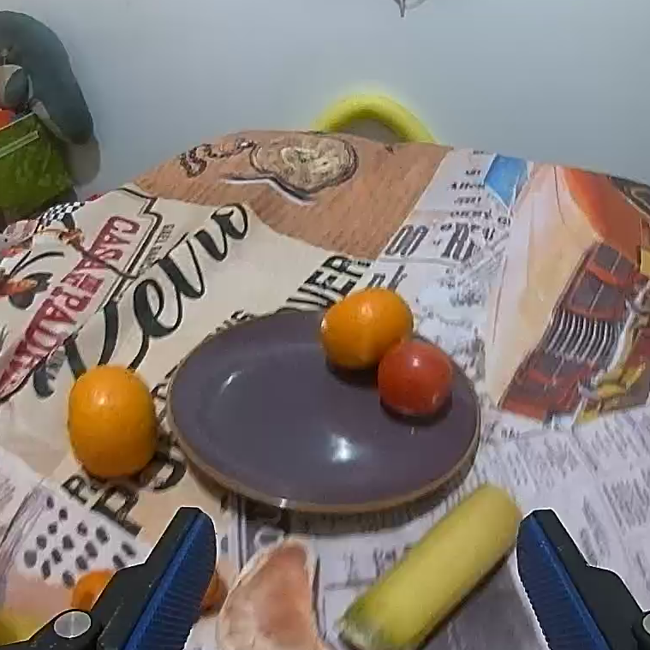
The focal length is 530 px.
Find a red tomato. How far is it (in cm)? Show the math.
Location: (414, 372)
Opposite edges: (415, 339), (415, 416)
Size in pixels = 416 - 339 = 77 px
True size ≈ 4.7 cm
Distance = focal length × true size / size in pixels = 530 × 4.7 / 77 = 32.4 cm
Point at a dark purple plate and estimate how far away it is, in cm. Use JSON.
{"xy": [285, 429], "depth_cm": 32.5}
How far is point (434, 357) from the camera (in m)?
0.321
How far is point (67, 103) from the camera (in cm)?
123.2
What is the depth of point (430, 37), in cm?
108.8
